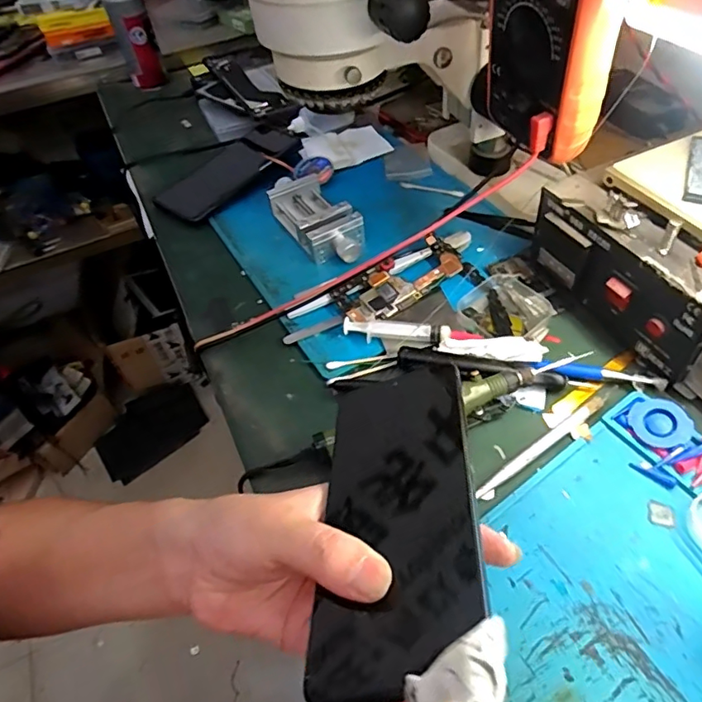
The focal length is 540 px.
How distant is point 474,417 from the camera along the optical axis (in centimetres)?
38.0

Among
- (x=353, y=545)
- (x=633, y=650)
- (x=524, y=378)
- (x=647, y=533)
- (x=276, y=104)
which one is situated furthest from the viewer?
(x=276, y=104)

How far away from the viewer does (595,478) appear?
34.6cm

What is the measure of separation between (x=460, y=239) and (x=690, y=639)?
34.1 cm

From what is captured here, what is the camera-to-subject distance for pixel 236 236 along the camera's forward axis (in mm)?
554

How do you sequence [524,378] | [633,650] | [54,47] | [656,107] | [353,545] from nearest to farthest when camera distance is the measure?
[353,545] < [633,650] < [524,378] < [656,107] < [54,47]

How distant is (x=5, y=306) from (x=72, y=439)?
1.717 feet

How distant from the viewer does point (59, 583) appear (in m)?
0.339

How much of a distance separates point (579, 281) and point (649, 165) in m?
0.106

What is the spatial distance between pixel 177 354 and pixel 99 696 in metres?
0.669

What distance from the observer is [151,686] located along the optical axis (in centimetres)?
99.5

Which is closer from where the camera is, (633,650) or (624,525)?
(633,650)

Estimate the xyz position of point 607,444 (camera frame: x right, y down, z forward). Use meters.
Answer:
(0.175, 0.062, 0.359)

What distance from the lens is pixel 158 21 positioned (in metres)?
0.906

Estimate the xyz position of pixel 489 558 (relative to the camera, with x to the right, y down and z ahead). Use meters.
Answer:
(0.067, 0.098, 0.260)

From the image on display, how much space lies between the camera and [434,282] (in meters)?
0.472

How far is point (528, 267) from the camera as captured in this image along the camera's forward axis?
0.473m

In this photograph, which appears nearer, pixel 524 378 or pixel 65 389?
pixel 524 378

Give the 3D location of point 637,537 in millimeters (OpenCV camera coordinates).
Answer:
(171, 110, 319)

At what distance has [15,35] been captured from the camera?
0.848 meters

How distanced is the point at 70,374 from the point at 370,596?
4.136 feet

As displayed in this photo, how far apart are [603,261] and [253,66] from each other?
59.9 centimetres

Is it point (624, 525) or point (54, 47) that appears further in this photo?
point (54, 47)
